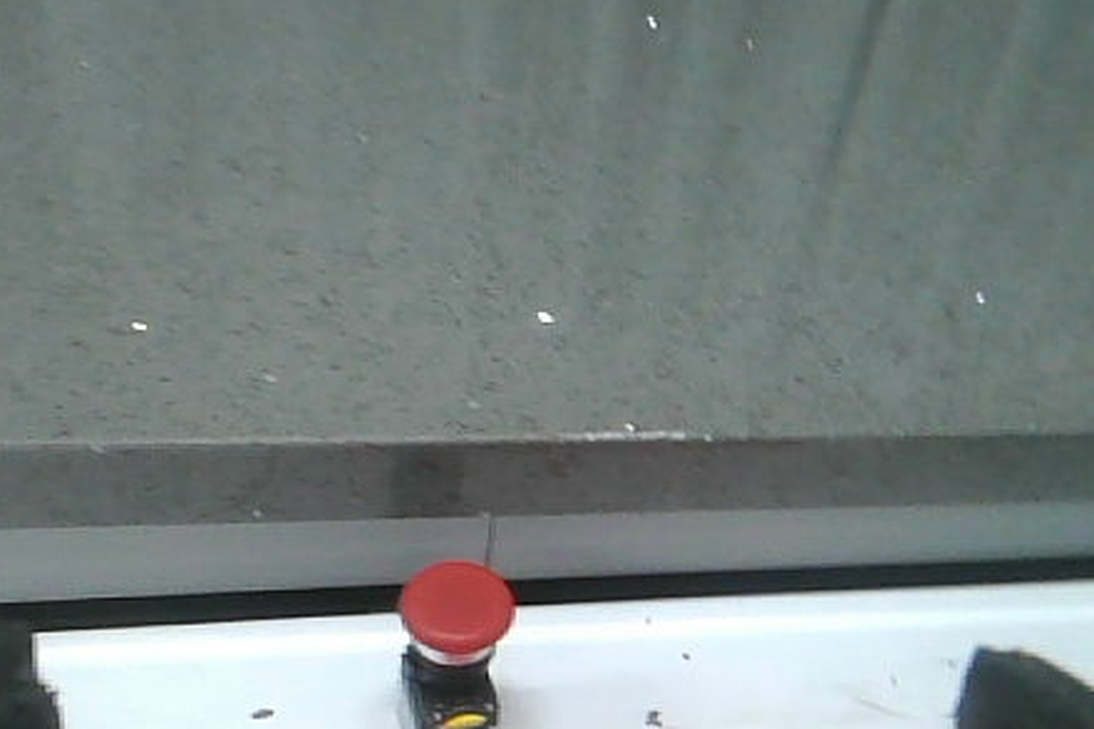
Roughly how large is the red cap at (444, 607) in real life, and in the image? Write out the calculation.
Physical size ~ 3.8 cm
Edge pixels: (400, 607), (514, 607)
Apparent size = 514 - 400 = 114 px
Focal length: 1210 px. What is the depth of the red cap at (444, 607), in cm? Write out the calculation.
Distance = focal length * physical size / apparent size = 1210 * 3.8 / 114 = 40.3 cm
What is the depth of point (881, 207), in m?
0.616
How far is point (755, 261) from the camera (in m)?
0.561
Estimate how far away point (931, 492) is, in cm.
49.3
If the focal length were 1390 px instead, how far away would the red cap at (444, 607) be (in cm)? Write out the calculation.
Distance = focal length * physical size / apparent size = 1390 * 3.8 / 114 = 46.3 cm
